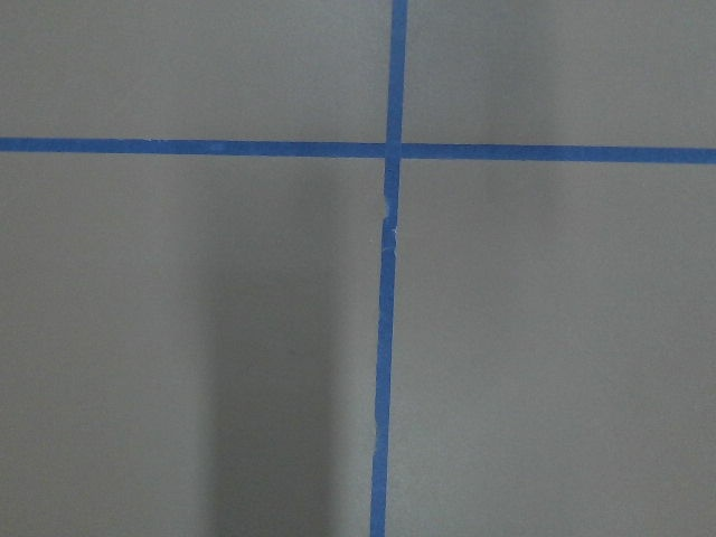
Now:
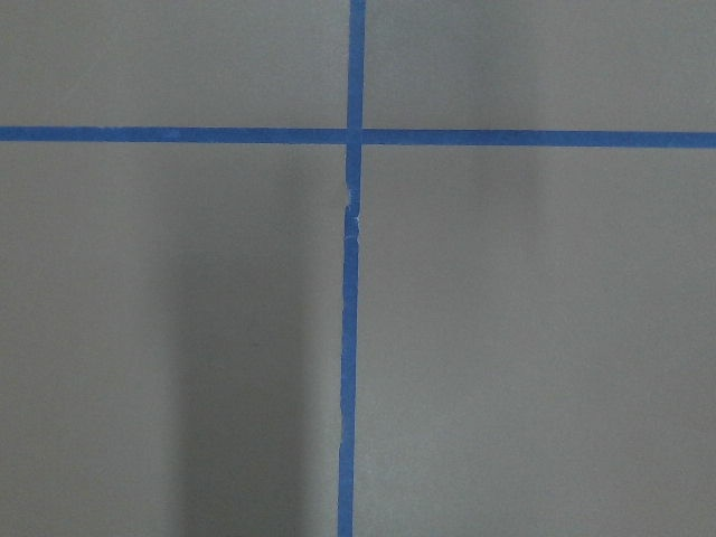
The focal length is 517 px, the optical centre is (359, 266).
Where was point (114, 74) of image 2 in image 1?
[163, 89]
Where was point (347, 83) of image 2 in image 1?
[387, 99]
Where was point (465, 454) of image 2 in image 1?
[498, 465]
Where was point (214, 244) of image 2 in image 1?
[255, 253]
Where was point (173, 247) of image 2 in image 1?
[216, 256]
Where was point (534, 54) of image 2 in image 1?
[571, 71]
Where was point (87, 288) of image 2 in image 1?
[133, 293]
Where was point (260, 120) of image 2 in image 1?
[301, 134]
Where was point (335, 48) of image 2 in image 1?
[375, 65]
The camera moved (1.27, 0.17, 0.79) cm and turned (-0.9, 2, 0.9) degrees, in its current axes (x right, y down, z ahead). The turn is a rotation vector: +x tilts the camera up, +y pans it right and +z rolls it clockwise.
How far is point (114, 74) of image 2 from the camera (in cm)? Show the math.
Same point in image 1: (163, 89)
Lens distortion: small
Corrected for the turn = (163, 89) rotated by (0.9, -2, -0.9) degrees = (138, 81)
Shift in x = 138 − 114 = 24 px
Pixels from centre = 138 − 359 = -221 px
Depth = (focal length × move right − pixels from centre × move ahead) ÷ shift = (517 × 1.27 − (-221) × 0.79) ÷ 24 = (656.59 − (-174.59)) ÷ 24 = 831.18 ÷ 24 = 34.6 cm
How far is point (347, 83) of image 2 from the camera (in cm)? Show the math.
Same point in image 1: (387, 99)
Lens distortion: small
Corrected for the turn = (387, 99) rotated by (0.9, -2, -0.9) degrees = (366, 90)
Shift in x = 366 − 347 = 19 px
Pixels from centre = 366 − 359 = 7 px
Depth = (focal length × move right − pixels from centre × move ahead) ÷ shift = (517 × 1.27 − 7 × 0.79) ÷ 19 = (656.59 − 5.53) ÷ 19 = 651.06 ÷ 19 = 34.3 cm
